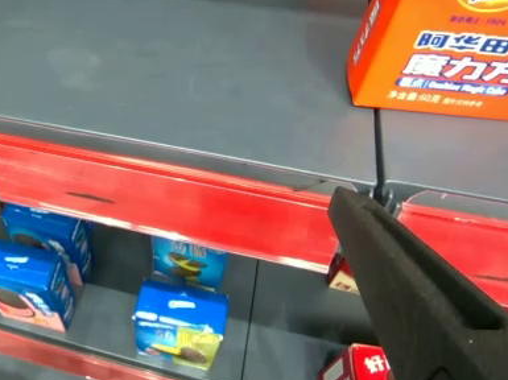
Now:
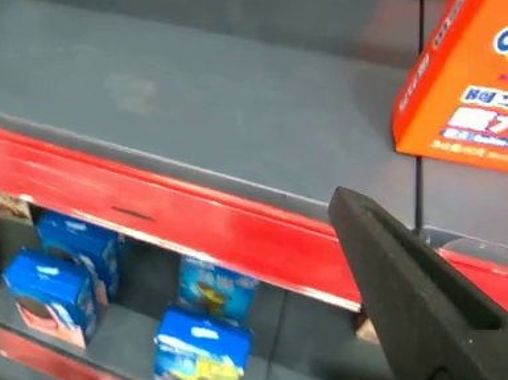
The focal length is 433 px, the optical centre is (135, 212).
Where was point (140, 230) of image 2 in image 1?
[102, 214]
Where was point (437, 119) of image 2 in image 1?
[392, 68]
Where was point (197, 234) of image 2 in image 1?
[159, 212]
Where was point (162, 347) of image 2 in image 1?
[142, 323]
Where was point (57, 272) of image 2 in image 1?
[26, 260]
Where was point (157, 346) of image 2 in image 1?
[136, 322]
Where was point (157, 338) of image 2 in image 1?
[135, 315]
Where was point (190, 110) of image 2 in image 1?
[140, 81]
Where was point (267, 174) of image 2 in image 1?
[225, 143]
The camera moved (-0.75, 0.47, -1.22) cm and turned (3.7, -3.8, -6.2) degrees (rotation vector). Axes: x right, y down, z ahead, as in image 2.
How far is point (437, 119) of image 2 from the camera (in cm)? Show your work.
Match in image 1: (392, 68)
Lens distortion: small
Corrected for the turn = (392, 68) rotated by (-3.7, 3.8, 6.2) degrees = (441, 123)
Disparity in x = 441 − 437 = 4 px, too small to triangulate
Depth ≈ 21.2 cm
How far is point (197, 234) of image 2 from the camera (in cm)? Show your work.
Match in image 1: (159, 212)
Lens distortion: small
Corrected for the turn = (159, 212) rotated by (-3.7, 3.8, 6.2) degrees = (186, 244)
Disparity in x = 186 − 197 = -11 px
Pixels from centre = 186 − 135 = 51 px
Depth = (focal length × move right − pixels from centre × move ahead) ÷ disparity = (433 × (-0.75) − 51 × (-1.22)) ÷ (-11) = (-324.75 − (-62.22)) ÷ (-11) = -262.53 ÷ (-11) = 23.9 cm
